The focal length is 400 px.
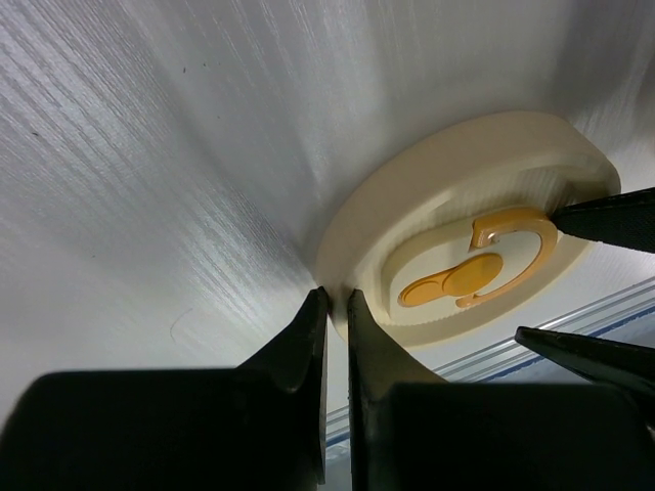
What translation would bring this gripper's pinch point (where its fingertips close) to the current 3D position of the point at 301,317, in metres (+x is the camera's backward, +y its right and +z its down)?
(0.038, -0.010, 0.001)

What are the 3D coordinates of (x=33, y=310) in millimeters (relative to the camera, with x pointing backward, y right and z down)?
(-118, -89, 19)

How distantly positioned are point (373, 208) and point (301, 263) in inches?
1.48

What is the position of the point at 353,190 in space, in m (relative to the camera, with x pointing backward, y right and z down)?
(-0.121, 0.006, -0.017)

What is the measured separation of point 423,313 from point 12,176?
142mm

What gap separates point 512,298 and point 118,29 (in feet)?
0.570

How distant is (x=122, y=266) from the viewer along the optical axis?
11.6 cm

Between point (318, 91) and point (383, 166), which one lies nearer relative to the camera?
point (318, 91)

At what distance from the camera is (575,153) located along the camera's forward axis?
0.112 m

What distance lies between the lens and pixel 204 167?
0.099 meters

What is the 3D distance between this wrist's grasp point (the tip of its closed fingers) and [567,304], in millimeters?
196

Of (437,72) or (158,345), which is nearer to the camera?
(437,72)

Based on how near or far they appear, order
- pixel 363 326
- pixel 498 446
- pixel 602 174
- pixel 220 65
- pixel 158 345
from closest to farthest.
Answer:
1. pixel 498 446
2. pixel 220 65
3. pixel 363 326
4. pixel 602 174
5. pixel 158 345

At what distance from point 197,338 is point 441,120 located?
4.67 inches

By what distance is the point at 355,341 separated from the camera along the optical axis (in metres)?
0.093

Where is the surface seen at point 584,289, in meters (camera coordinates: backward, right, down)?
(-0.254, 0.162, 0.028)

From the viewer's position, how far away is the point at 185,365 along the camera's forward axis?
0.559ft

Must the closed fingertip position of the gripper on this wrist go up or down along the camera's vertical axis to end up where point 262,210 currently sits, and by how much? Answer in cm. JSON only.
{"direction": "up", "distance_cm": 3.0}

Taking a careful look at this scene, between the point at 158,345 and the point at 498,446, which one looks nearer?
the point at 498,446

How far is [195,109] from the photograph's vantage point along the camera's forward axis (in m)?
0.087

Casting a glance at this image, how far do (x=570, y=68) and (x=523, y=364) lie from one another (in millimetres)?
286

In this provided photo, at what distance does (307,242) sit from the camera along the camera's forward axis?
0.436 feet

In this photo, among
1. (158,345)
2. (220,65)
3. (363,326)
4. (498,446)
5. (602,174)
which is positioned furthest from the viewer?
(158,345)

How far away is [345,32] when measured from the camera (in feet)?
0.276

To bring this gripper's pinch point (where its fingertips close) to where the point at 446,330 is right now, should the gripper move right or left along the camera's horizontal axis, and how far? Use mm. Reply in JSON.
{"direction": "right", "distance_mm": 51}

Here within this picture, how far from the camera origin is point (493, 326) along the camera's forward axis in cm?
25.4

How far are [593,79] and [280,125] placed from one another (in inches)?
3.68
